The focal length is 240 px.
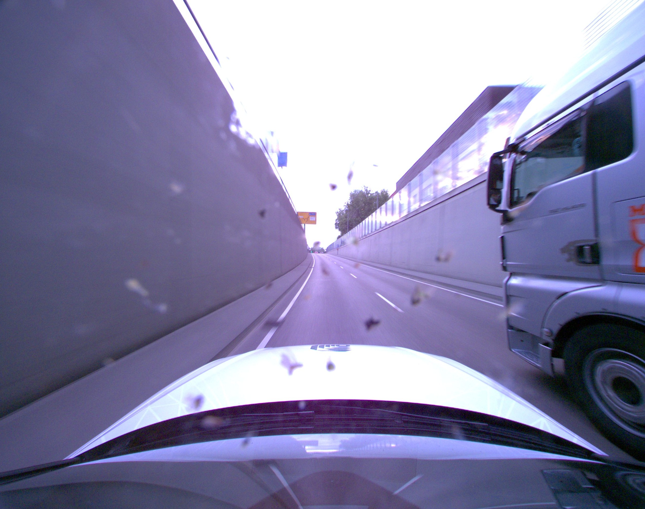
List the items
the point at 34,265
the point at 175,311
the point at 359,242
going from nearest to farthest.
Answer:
the point at 34,265 < the point at 175,311 < the point at 359,242

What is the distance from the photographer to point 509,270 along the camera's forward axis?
2.98 metres

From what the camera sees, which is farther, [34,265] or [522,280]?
[522,280]

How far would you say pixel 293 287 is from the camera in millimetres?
11227

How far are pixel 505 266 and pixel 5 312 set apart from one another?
5.05 m

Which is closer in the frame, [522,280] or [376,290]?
[522,280]

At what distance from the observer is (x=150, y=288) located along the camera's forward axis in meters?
3.66

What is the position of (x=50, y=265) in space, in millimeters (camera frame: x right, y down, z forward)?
(-2673, 122, 2337)

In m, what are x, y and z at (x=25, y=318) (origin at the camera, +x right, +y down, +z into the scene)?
(-2.65, 0.57, 2.12)

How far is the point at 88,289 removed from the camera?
2.72m

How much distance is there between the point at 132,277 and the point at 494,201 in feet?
16.1

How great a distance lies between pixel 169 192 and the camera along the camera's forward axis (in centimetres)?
413

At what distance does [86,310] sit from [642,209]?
5.06 meters

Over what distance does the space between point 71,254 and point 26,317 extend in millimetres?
687

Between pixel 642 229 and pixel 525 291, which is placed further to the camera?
pixel 525 291

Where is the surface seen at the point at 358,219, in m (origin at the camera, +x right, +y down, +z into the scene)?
(9.21, -9.63, 70.66)

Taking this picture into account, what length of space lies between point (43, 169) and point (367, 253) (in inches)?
1378

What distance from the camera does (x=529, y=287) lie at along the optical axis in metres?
2.69

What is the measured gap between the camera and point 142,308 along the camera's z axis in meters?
3.48

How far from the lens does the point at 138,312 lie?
135 inches

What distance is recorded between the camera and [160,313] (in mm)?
3870

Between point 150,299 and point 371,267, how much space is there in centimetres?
2492

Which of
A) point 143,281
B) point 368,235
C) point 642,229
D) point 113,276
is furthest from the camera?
point 368,235
